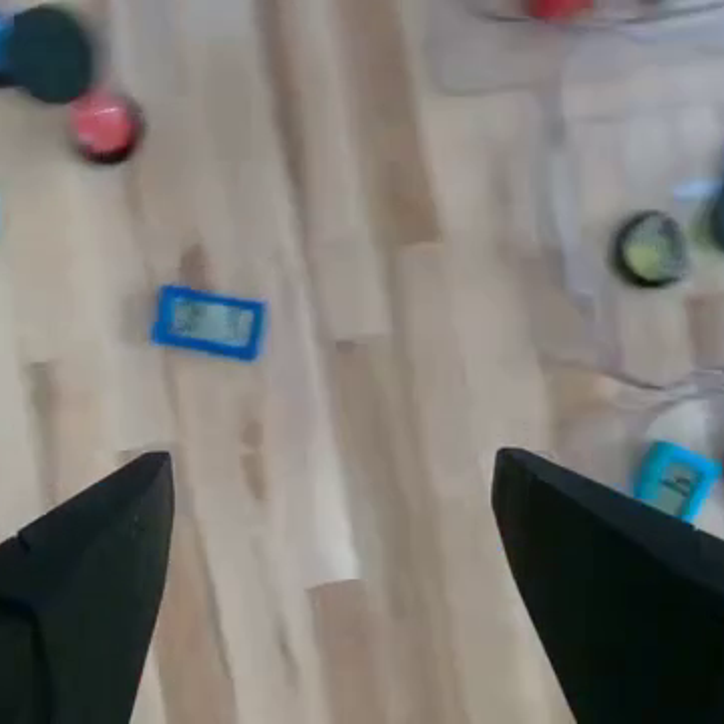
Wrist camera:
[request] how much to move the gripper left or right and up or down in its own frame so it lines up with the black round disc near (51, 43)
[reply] 11.9 centimetres left, 8.9 centimetres up
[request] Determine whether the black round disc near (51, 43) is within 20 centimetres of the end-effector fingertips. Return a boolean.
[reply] False
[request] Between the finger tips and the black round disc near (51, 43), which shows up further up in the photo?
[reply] The black round disc near (51, 43)
